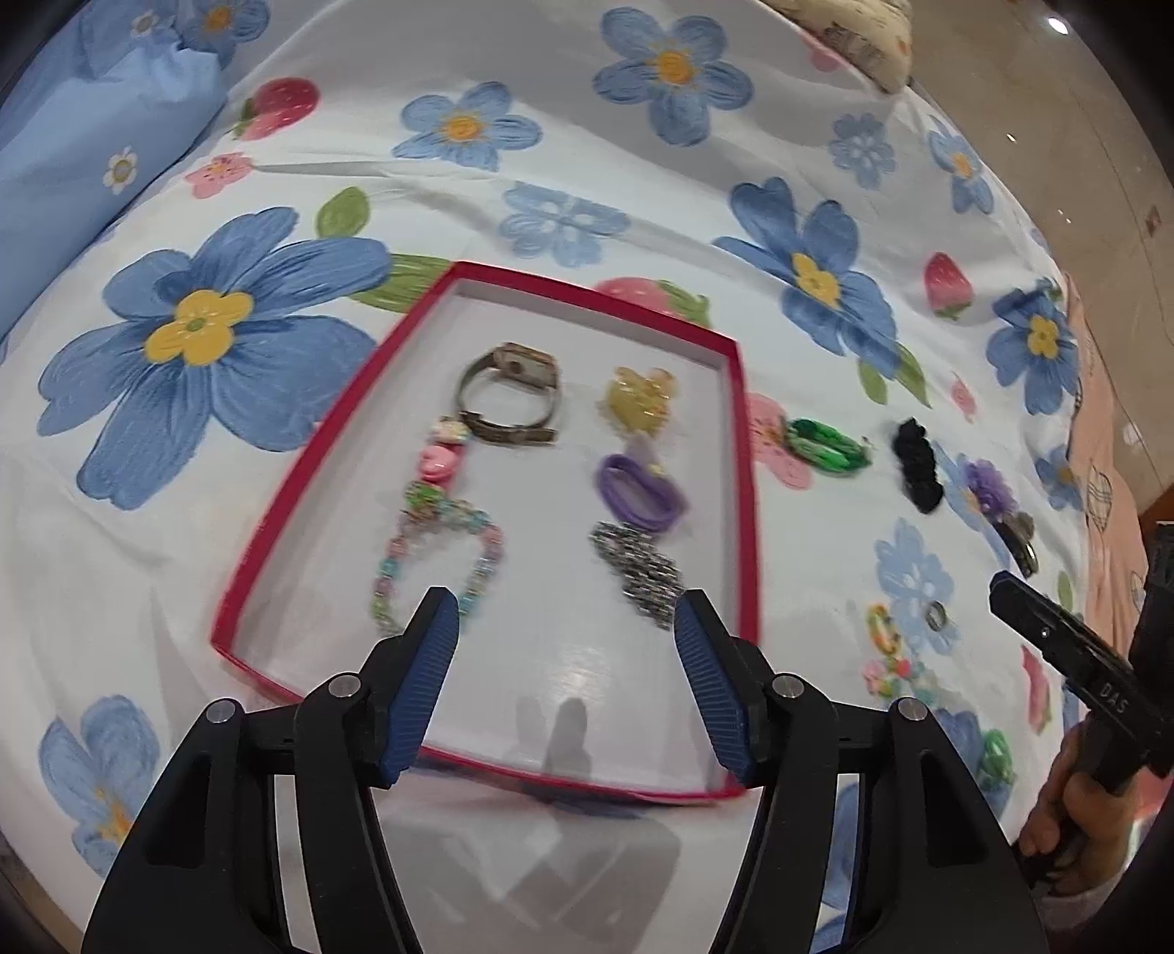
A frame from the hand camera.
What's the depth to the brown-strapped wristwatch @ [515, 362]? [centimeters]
25.6 centimeters
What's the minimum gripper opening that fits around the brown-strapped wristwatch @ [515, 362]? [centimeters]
5.9 centimeters
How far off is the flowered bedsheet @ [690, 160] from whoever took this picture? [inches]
15.2 inches
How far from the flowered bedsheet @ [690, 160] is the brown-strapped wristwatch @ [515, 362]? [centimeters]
34.9 centimeters
